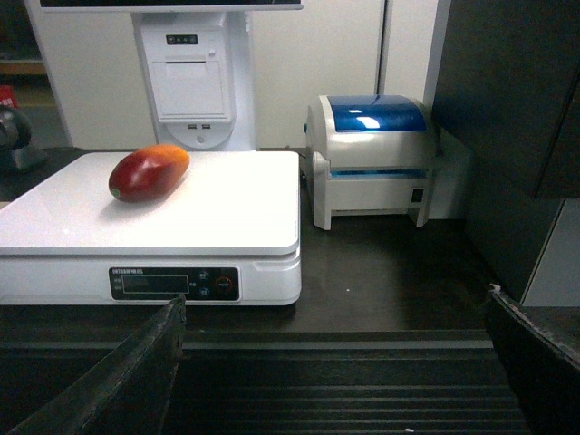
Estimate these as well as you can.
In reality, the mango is 0.063 m wide.
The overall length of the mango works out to 0.105 m.
